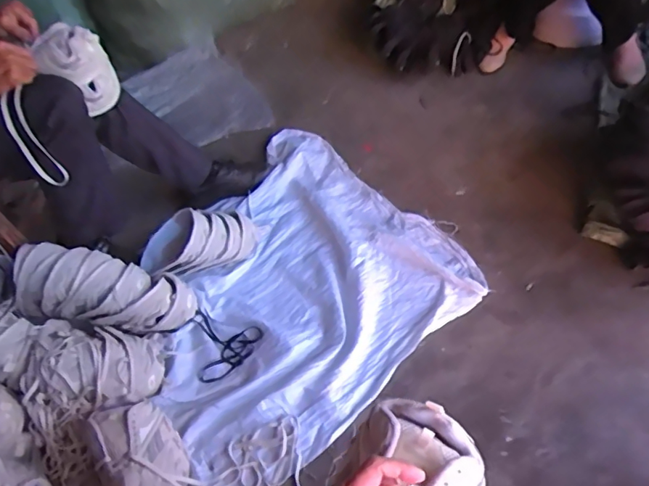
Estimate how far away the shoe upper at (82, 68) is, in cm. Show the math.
Edge pixels: (40, 34), (118, 101)
Physical size ~ 18.4 cm
Apparent size = sqrt((118 - 40)**2 + (101 - 34)**2) = 103 px
Focal length ~ 510 px
Distance from the camera = focal length * physical size / apparent size = 510 * 18.4 / 103 = 91.1 cm
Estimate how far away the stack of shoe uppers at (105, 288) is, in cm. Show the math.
Edge pixels: (12, 276), (197, 305)
Physical size ~ 39.9 cm
Apparent size = sqrt((197 - 12)**2 + (305 - 276)**2) = 187 px
Distance from the camera = focal length * physical size / apparent size = 510 * 39.9 / 187 = 108.8 cm
